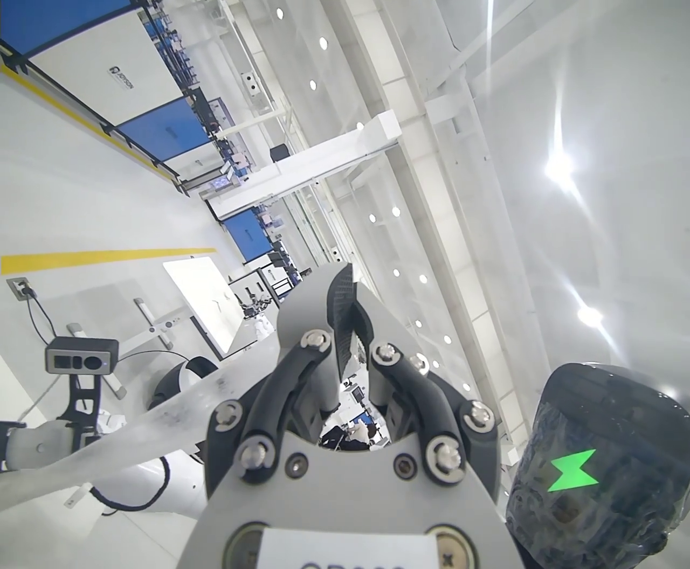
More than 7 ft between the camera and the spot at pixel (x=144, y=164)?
yes
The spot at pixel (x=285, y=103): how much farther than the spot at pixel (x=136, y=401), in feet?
How much farther the spot at pixel (x=285, y=103) is than the spot at pixel (x=136, y=401) from the camera: 22.1 ft.
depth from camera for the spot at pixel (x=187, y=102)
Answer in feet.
The distance between the lens and the spot at pixel (x=187, y=102) is 10.4 ft.
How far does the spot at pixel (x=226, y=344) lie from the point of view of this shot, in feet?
The spot at pixel (x=226, y=344) lies at roughly 5.0 ft from the camera.
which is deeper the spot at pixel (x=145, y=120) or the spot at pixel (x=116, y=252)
Of the spot at pixel (x=145, y=120) and the spot at pixel (x=116, y=252), the camera is farther from the spot at pixel (x=145, y=120).
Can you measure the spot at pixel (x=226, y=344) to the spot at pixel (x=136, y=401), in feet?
Measured point to point, the spot at pixel (x=226, y=344) and the spot at pixel (x=136, y=401) are 2.2 ft apart.
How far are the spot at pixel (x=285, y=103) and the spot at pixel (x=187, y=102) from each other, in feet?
The spot at pixel (x=285, y=103) and the spot at pixel (x=187, y=102) sit about 20.5 ft from each other.
